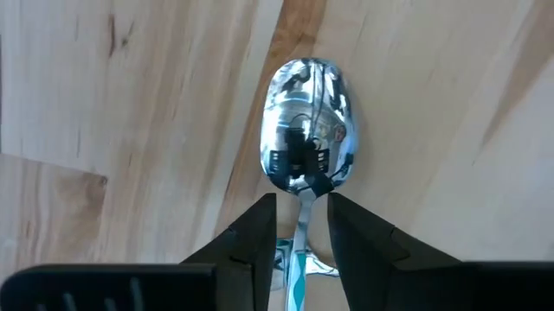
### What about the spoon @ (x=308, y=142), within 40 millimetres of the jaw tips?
Yes.

